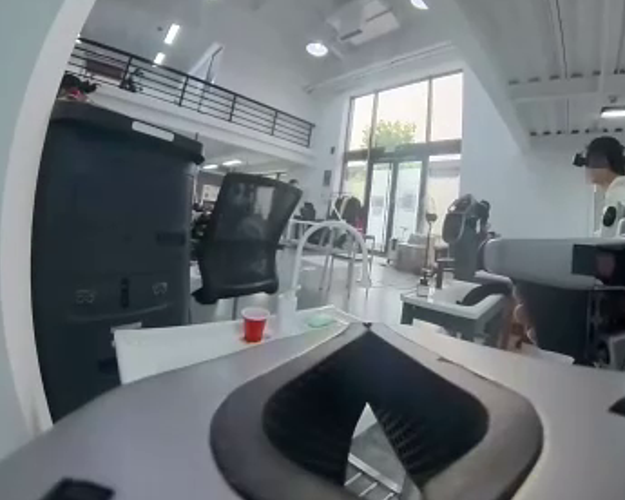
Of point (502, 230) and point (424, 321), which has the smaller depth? Of point (502, 230) and point (424, 321), the shallower in depth is point (424, 321).
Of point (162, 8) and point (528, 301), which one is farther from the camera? Comparing point (528, 301) with point (162, 8), the object at greater depth is point (162, 8).
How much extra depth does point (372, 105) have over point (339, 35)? The depth of point (372, 105) exceeds that of point (339, 35) by 1.27 m.
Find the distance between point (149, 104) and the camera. In camera coordinates, point (149, 104) has a depth of 4.43 m.
